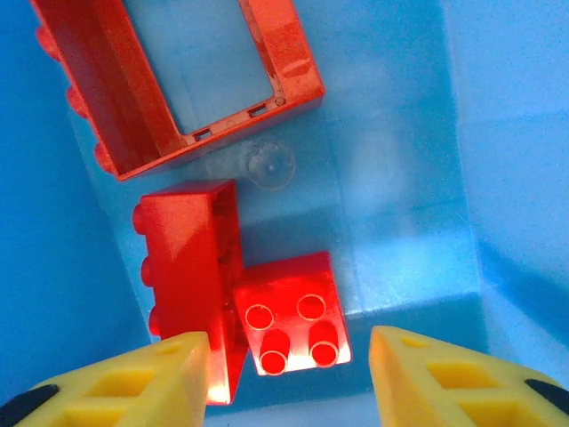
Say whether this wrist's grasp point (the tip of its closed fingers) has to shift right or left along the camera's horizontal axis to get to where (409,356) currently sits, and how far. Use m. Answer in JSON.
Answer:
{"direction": "right", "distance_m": 0.025}

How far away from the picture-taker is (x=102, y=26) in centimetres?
10.6

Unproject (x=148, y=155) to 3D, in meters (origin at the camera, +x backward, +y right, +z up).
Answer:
(-0.107, -0.043, 0.018)

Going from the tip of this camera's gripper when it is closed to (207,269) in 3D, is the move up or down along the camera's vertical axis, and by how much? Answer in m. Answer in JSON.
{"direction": "up", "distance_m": 0.020}

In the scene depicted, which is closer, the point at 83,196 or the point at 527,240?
the point at 527,240

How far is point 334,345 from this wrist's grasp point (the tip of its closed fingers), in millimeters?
15

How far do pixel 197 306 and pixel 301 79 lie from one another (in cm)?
6.5

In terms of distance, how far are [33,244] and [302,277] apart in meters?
0.07

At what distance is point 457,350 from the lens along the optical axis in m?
0.07

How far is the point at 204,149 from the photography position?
10.3 cm

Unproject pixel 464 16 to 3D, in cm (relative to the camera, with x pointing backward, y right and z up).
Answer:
(-9.5, 4.9, 5.4)

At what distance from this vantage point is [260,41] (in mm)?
106

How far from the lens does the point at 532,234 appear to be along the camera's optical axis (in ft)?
0.28

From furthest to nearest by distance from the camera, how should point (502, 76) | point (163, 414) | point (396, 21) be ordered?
point (396, 21) > point (502, 76) > point (163, 414)

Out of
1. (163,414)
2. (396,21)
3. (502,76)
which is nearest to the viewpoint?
(163,414)

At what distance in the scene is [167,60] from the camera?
111 mm

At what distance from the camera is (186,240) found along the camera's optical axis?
0.304 feet

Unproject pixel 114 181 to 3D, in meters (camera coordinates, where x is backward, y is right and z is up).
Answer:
(-0.123, -0.061, 0.011)

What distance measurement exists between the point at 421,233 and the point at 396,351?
0.06m

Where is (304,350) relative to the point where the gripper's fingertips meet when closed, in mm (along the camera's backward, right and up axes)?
(-11, 5, -6)

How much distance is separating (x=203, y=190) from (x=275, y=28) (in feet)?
0.15

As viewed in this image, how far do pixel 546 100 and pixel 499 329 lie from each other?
0.08m

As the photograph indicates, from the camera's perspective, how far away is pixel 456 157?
0.369 feet

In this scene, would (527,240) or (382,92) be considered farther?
(382,92)

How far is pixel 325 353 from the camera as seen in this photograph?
0.334 feet
